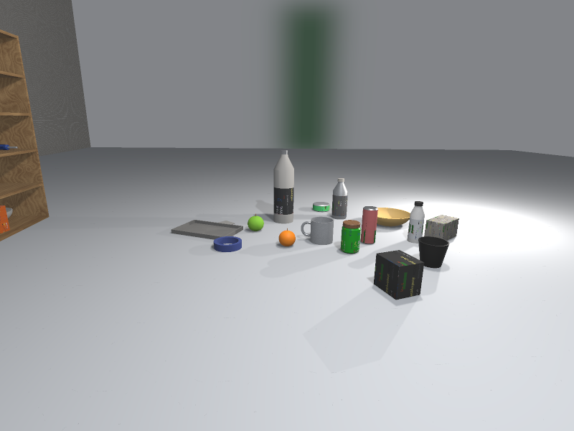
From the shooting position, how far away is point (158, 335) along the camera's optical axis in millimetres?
711

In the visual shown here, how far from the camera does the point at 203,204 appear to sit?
182.0 cm

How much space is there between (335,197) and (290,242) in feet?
1.477

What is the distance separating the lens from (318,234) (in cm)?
123.9

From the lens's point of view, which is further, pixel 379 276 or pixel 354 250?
pixel 354 250

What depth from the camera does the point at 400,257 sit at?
0.900 m

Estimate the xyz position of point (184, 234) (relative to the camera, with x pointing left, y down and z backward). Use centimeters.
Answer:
(39.4, 7.3, -132.6)

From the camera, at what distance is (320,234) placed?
1237 mm

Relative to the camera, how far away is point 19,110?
1408 mm

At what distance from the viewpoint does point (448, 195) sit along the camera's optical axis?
2144 millimetres

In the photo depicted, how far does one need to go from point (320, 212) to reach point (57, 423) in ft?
4.343

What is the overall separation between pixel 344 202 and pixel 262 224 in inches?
16.15

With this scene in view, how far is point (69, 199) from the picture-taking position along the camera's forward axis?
188.2 cm

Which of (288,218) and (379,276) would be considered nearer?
(379,276)

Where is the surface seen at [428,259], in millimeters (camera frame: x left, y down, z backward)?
(-435, 136, -1058)

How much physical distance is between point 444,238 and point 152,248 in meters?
1.059

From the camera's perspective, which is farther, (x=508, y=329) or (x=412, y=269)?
(x=412, y=269)

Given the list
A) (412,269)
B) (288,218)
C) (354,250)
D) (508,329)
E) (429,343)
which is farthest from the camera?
(288,218)

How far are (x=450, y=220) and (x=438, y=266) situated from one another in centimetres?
32.4

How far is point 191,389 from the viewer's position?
56.8 centimetres

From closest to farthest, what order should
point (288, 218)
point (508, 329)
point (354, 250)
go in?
point (508, 329) < point (354, 250) < point (288, 218)

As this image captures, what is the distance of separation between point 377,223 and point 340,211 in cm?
17.8

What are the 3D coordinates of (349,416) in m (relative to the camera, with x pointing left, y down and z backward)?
(-0.094, 0.304, -0.522)
